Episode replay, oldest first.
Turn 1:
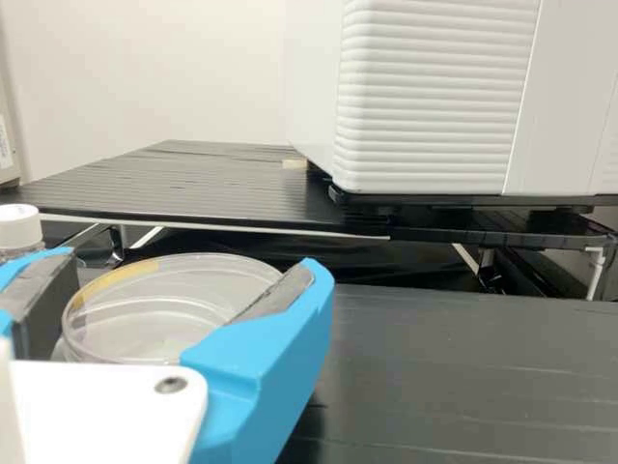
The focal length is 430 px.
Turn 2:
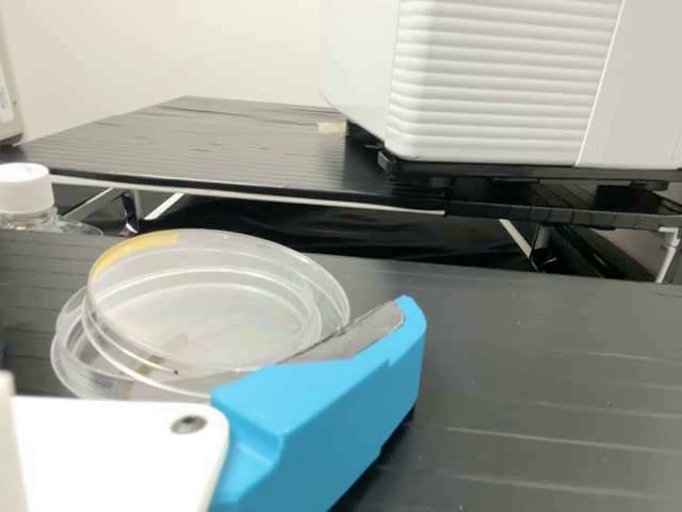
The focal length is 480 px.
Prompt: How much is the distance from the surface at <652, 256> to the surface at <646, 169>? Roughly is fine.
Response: 0.11 metres or so.

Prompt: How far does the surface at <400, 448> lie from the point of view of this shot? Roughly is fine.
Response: Depth: 0.14 metres.

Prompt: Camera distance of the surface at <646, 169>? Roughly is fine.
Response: Estimated at 0.34 metres.

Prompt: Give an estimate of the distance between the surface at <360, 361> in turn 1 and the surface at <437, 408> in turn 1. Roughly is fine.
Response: About 0.04 metres apart.

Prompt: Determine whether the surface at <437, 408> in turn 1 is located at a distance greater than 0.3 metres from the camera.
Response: No

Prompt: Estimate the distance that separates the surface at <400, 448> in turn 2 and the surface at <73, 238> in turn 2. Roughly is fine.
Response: 0.21 metres

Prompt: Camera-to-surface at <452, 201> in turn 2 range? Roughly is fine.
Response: The depth is 0.38 metres.

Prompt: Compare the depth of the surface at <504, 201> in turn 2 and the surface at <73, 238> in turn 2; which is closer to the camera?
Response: It's the surface at <73, 238> in turn 2.

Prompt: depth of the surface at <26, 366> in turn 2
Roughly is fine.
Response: Estimated at 0.16 metres.

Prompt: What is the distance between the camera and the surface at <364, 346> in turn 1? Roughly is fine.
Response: Maybe 0.20 metres.

